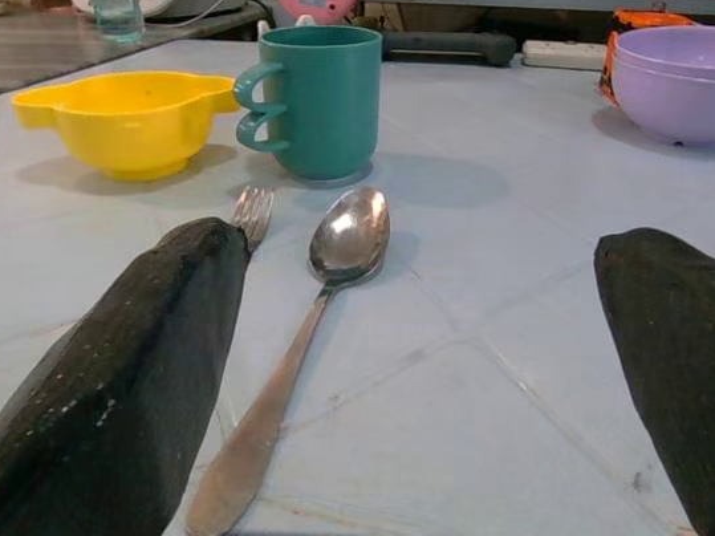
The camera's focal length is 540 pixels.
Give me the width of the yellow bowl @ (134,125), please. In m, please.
0.117 m
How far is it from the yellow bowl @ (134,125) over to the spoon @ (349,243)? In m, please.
0.166 m
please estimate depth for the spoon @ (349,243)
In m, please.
0.254 m
